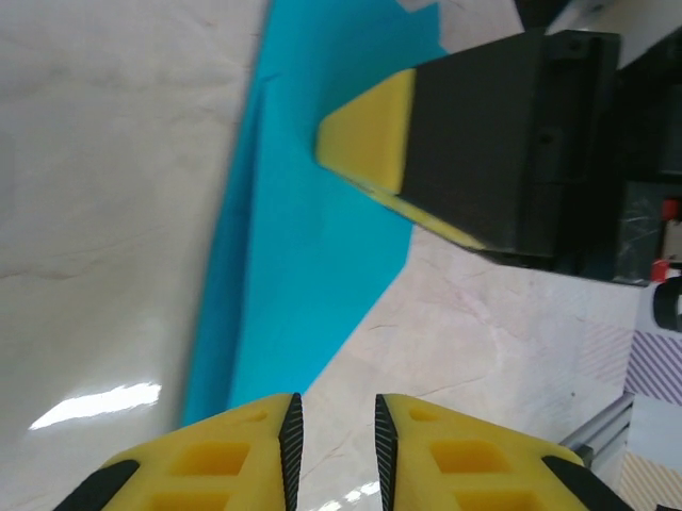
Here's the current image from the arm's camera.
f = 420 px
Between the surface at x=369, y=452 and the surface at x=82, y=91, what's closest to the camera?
The surface at x=82, y=91
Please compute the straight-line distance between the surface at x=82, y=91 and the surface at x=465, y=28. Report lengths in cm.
16.9 cm
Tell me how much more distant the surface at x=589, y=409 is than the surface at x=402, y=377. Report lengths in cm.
24.1 cm
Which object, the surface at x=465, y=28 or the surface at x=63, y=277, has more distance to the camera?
The surface at x=465, y=28
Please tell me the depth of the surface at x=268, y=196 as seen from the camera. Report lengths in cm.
13.3 cm
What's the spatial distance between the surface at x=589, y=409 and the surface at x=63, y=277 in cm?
50.3 cm
